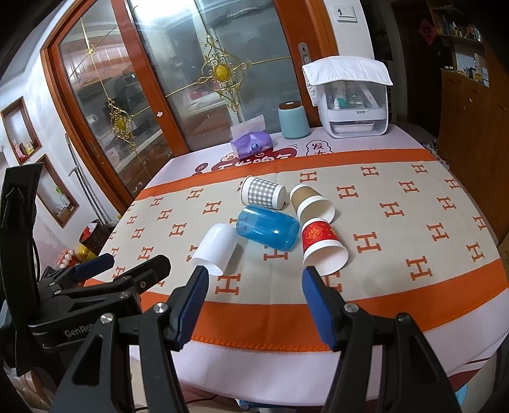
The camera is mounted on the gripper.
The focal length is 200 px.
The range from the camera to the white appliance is 492 mm.
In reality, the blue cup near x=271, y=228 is 65 mm wide.
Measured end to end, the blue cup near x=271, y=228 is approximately 115 mm.
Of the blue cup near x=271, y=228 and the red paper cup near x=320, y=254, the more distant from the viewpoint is the blue cup.
